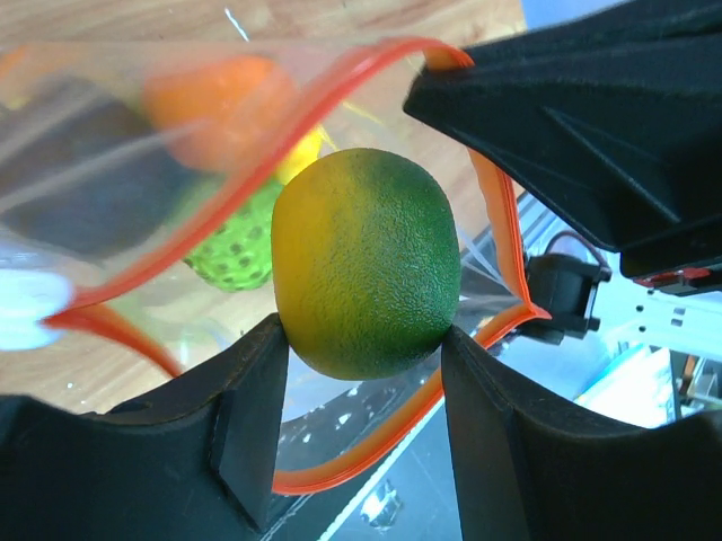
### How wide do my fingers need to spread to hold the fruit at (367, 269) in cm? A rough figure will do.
~5 cm.

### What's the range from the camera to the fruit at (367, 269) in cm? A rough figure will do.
~12 cm.

